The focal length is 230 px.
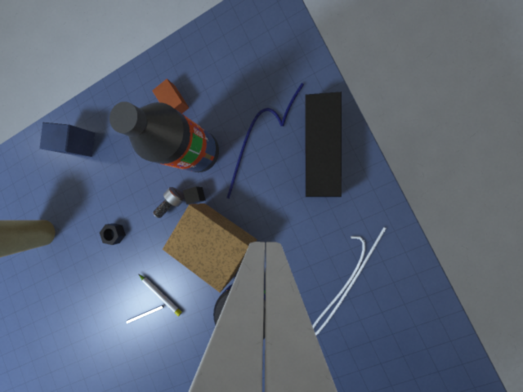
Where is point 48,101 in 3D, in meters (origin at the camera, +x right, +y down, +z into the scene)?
(-1.138, -0.504, 1.238)

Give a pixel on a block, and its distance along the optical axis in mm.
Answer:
(323,145), 303 mm

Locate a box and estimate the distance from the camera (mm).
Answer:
(208, 245), 317 mm

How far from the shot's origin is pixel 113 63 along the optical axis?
1169 mm

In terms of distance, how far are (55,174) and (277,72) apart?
43.8cm

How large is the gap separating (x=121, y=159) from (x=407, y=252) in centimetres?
47.5

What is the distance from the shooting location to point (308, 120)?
307 millimetres

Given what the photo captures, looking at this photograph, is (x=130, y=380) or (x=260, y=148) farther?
(x=130, y=380)

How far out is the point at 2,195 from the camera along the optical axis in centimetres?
44.8

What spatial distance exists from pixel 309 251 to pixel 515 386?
3.862 ft

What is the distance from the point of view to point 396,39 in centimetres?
93.5

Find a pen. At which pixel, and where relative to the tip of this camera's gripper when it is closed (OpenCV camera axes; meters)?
[161, 295], offset (-0.165, 0.138, 0.259)

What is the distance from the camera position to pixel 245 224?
1.188ft

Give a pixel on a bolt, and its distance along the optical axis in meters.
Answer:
(170, 200), 0.353 meters

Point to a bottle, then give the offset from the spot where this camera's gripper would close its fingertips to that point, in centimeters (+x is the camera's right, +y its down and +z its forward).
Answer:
(165,135), offset (-10.5, -9.0, 12.9)

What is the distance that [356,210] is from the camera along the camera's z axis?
0.333 metres

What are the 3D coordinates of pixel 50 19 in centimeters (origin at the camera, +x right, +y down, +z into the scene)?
(-113.2, -94.4, 124.2)

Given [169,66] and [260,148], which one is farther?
[169,66]

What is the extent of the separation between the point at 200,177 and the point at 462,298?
1088mm

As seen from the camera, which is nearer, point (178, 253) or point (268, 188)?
point (178, 253)

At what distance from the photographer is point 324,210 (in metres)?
0.341

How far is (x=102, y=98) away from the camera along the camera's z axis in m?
0.411

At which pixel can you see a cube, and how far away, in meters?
(193, 195), 0.353 meters
